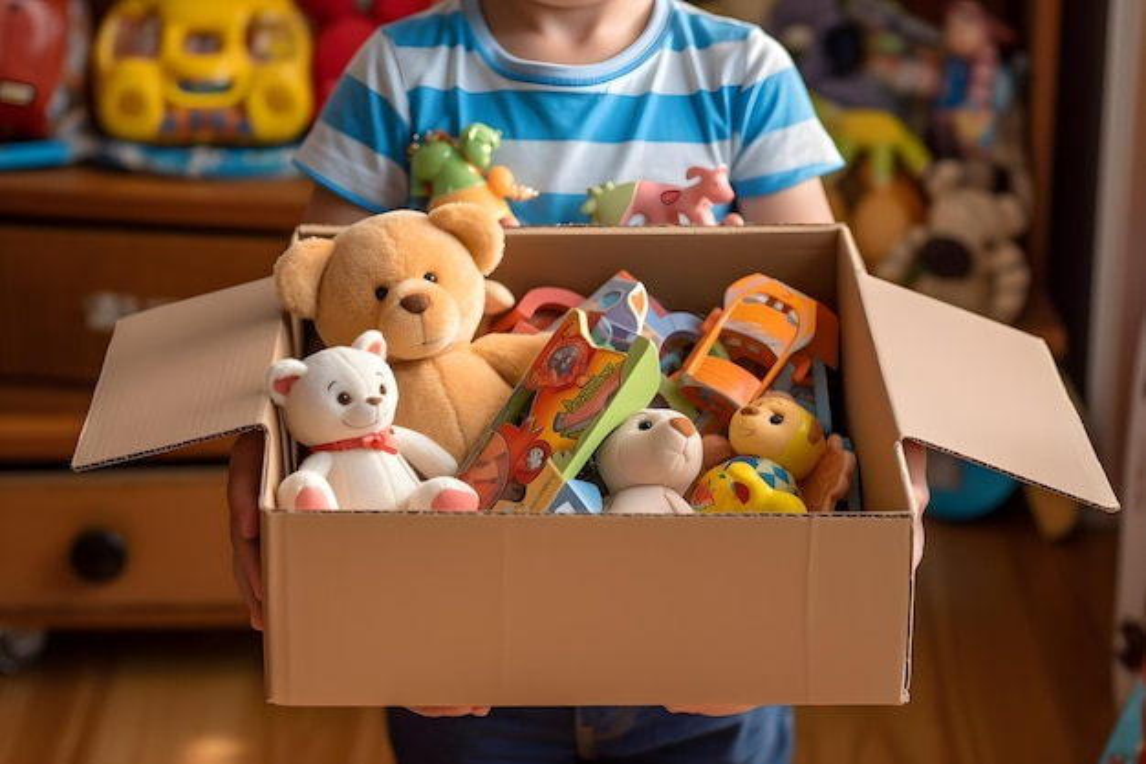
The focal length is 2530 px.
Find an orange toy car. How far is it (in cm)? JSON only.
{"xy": [755, 347], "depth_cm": 156.8}
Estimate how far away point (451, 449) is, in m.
1.512
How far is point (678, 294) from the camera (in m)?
1.640
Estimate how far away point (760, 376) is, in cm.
158.0
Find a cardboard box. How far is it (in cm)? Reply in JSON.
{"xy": [594, 563], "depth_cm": 131.8}
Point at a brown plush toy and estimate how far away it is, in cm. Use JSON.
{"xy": [416, 312], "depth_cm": 150.8}
